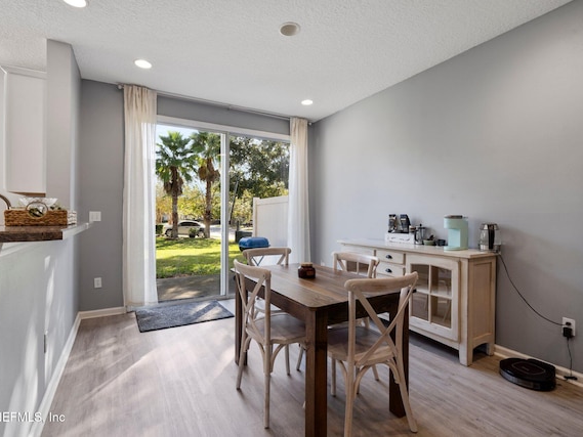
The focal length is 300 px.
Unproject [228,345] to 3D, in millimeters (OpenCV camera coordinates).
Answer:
(-571, 1152, 2743)

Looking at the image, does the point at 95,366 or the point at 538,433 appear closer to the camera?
the point at 538,433

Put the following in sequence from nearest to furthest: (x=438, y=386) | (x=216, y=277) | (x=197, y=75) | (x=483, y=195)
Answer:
(x=438, y=386)
(x=483, y=195)
(x=197, y=75)
(x=216, y=277)

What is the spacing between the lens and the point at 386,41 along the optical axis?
2696mm

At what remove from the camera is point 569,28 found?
2.27 m

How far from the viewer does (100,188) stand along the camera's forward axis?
11.1ft

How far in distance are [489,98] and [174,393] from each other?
3.42 m

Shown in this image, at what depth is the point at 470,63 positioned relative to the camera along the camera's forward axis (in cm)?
287

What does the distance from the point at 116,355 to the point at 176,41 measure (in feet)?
9.01

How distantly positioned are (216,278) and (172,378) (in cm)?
216

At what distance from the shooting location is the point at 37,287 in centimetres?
162

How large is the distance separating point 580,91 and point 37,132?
4.28m

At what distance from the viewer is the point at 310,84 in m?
3.55

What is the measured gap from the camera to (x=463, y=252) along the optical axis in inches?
101

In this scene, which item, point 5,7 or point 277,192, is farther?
point 277,192

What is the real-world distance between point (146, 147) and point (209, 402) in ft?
9.42

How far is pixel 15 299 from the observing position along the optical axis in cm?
126

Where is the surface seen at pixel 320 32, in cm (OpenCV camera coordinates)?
(23, -154, 254)

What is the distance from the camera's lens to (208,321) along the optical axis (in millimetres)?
3317

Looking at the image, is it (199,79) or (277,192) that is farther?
(277,192)

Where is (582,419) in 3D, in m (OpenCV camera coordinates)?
(1.68, 1.16, 1.83)

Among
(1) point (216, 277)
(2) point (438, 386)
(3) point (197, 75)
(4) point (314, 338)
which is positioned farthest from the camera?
(1) point (216, 277)

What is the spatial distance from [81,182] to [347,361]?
3325 mm
